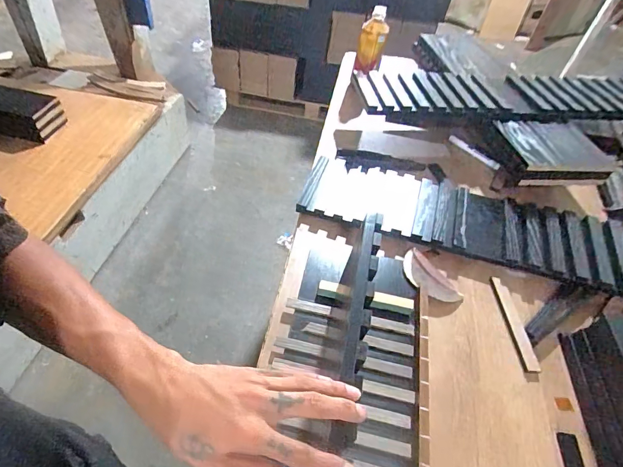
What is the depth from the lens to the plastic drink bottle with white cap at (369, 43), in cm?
104.7
